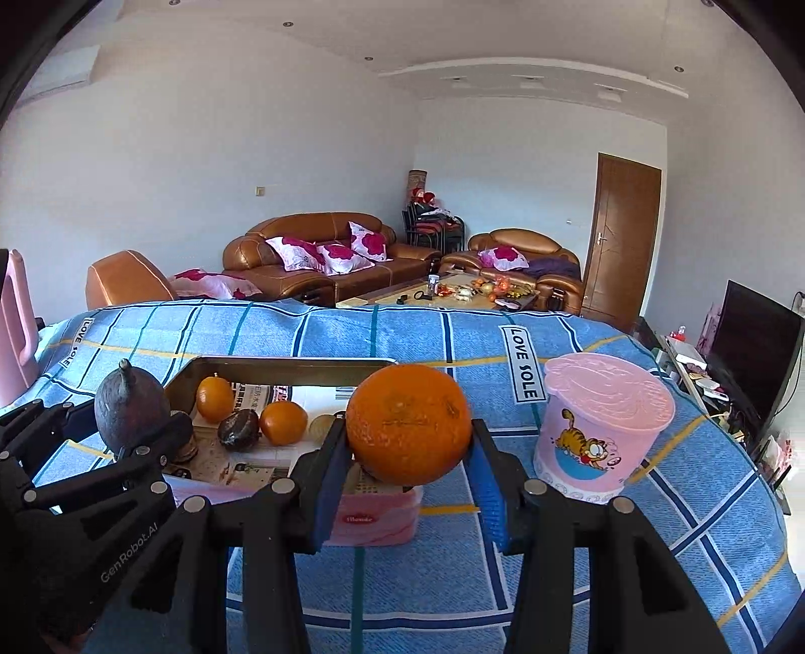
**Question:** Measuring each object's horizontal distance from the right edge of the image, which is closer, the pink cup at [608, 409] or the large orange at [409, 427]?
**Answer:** the pink cup

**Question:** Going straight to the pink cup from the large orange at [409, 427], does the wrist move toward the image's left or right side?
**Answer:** right

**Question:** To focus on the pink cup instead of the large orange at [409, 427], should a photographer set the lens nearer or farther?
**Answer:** farther

